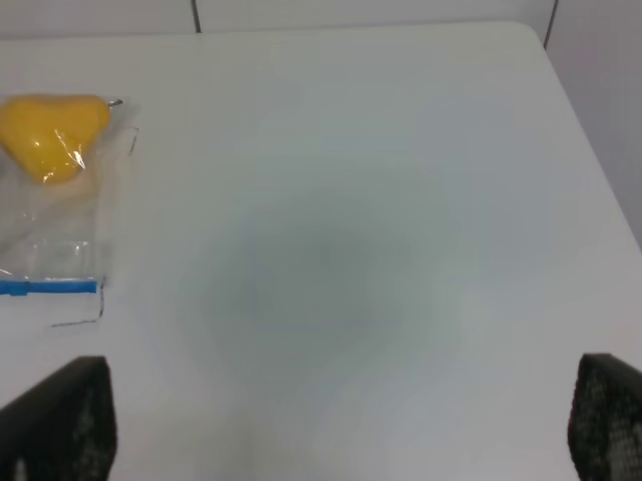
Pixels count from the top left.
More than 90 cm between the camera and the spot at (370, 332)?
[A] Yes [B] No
B
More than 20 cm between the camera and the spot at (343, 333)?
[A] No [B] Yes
B
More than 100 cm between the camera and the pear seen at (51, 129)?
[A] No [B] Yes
A
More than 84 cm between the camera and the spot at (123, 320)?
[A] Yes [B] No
B
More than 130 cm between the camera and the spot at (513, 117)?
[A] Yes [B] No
B
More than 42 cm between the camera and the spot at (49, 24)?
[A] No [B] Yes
B
